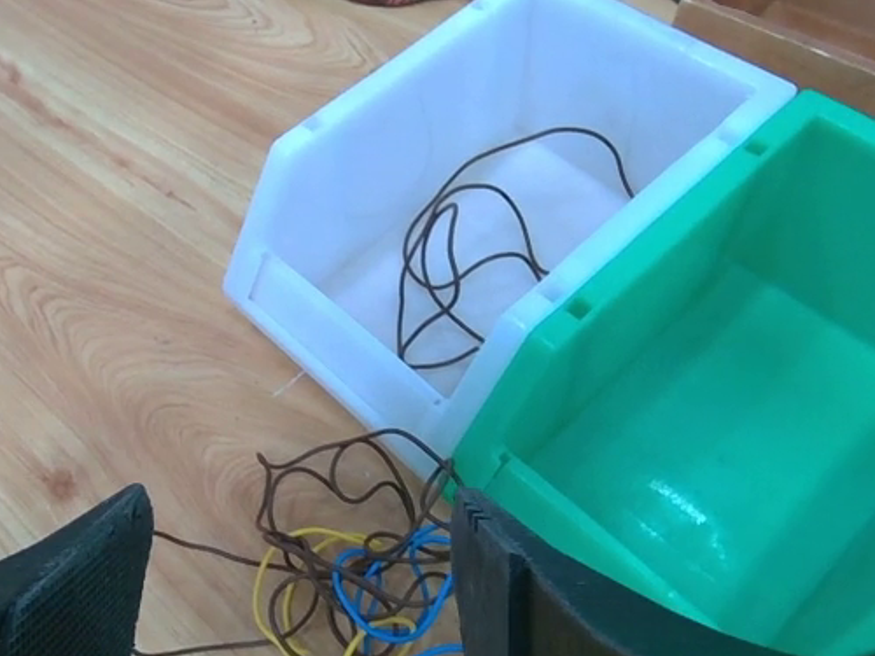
| jaw tips to the white bin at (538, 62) forward along the tool axis | 24 cm |
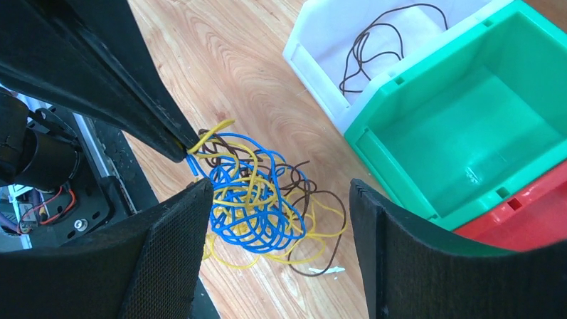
| jaw tips to the white bin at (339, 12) forward along the tool axis | 24 cm |
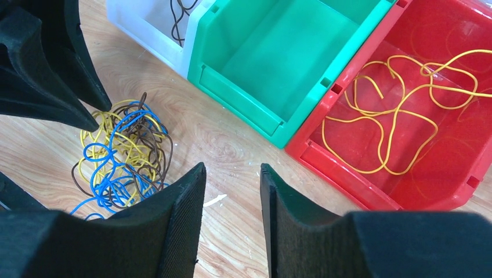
| jaw tips to the green bin at (275, 48) forward along the tool axis | 18 cm |
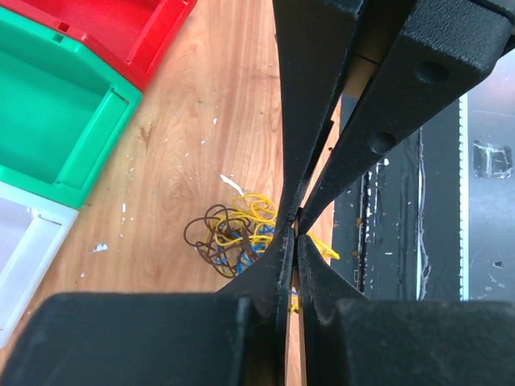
| jaw tips to the red bin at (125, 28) forward along the tool axis | 28 cm |
